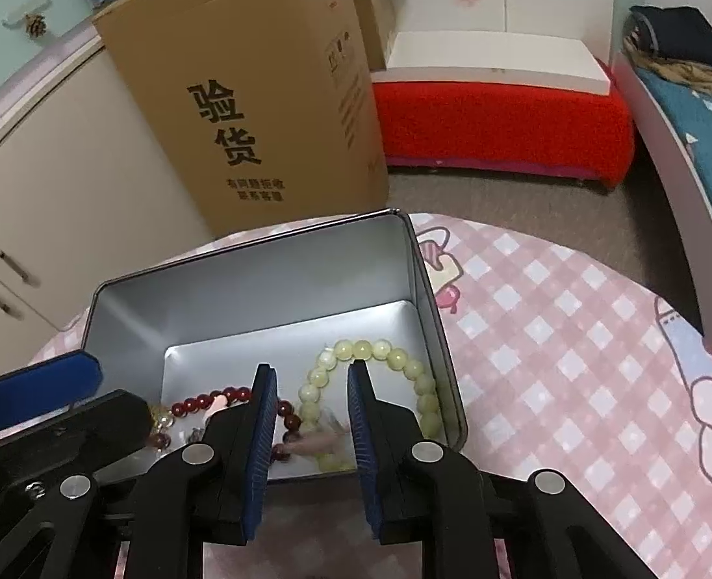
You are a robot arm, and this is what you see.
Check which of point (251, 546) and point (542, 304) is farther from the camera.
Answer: Point (542, 304).
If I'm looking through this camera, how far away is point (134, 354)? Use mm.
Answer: 177 millimetres.
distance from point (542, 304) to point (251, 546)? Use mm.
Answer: 181 millimetres.
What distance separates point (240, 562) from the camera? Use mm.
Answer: 145 millimetres.
